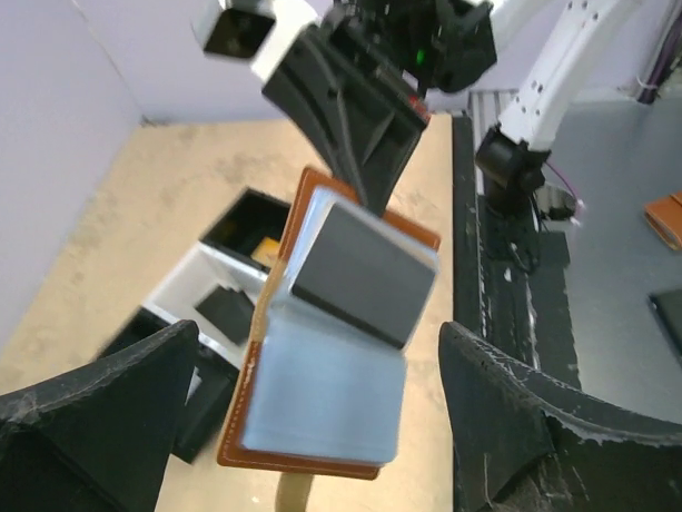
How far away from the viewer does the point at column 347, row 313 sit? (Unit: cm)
About 23.2 cm

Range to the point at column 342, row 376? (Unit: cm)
About 22.6 cm

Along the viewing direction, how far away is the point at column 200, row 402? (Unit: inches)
About 22.7 in

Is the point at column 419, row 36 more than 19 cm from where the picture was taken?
Yes

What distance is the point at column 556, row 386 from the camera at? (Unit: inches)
About 3.6 in

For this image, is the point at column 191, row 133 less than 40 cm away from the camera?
No

